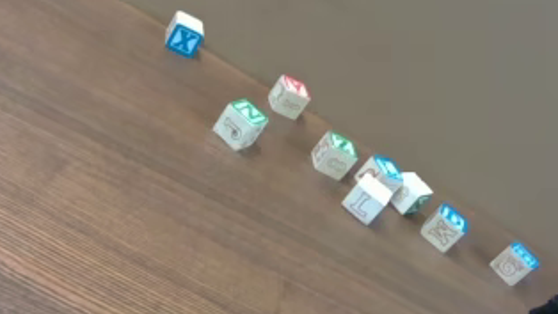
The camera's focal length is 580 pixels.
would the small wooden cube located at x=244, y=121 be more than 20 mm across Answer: Yes.
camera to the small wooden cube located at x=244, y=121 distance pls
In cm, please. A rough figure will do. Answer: Around 48 cm.
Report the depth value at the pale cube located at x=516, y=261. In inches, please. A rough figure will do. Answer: Around 23 in.
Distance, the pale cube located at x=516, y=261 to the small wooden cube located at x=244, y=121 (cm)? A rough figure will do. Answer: Around 32 cm.
